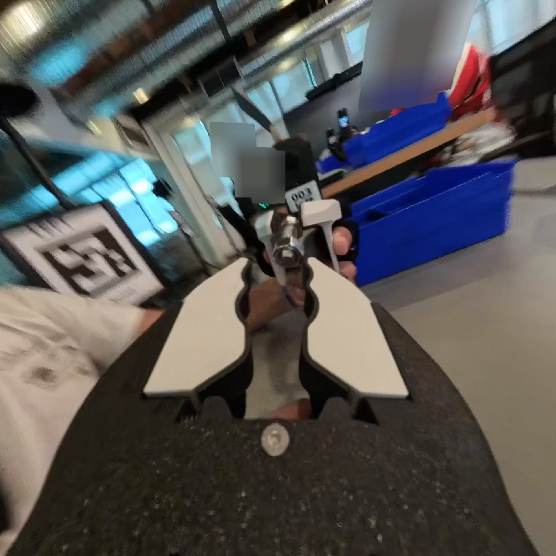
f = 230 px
which is deeper pixel (428,403) or pixel (266,102)
[1] pixel (266,102) [2] pixel (428,403)

1

Tell me if pixel (12,461) is beyond 0.1 m from the camera.
[1] No [2] Yes

2

Determine whether pixel (141,103) is located at a distance greater than 2 m from the camera.
[1] No [2] Yes

2

So how far away from us is pixel (95,147) in this picture?
[1] 3.14 m [2] 4.80 m [3] 2.05 m

1

Using depth, how far is pixel (115,134) from pixel (12,461)?
[1] 2.20 m [2] 0.47 m [3] 4.77 m [4] 1.02 m

3

Find the distance between pixel (266,102) and pixel (141,103).
[1] 3.70 m [2] 2.18 m

2

